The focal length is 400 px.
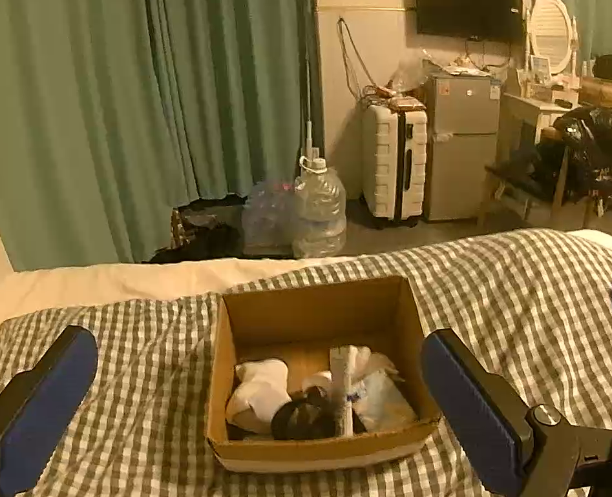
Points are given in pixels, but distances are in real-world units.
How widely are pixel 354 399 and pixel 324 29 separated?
2049 mm

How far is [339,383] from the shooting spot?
41.4 cm

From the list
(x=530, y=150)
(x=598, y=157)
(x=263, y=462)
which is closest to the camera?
(x=263, y=462)

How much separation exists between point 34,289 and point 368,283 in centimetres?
66.9

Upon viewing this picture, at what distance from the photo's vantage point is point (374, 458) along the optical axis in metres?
0.360

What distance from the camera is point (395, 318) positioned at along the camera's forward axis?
0.496 meters

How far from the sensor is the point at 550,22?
1.761 m

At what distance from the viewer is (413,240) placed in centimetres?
195.7

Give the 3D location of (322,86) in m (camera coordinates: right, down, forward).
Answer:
(0.107, -0.905, 2.097)

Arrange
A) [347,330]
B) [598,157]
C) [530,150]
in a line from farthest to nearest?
1. [530,150]
2. [598,157]
3. [347,330]

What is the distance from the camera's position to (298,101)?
6.737 feet

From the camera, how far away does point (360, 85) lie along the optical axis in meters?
2.096

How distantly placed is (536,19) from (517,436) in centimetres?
255.3

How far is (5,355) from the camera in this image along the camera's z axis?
19.05 inches

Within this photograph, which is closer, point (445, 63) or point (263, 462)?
point (263, 462)

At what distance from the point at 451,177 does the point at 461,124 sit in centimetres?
28.3

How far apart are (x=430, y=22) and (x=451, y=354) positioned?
2.288 metres

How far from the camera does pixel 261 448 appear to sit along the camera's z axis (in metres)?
0.327

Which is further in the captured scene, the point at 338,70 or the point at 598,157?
the point at 338,70

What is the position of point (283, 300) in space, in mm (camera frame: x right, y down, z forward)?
(-27, 63, 480)

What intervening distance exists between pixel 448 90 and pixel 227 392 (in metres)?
1.810

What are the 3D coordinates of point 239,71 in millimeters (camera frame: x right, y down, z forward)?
(-346, -943, 1956)

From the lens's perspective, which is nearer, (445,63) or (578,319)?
(578,319)
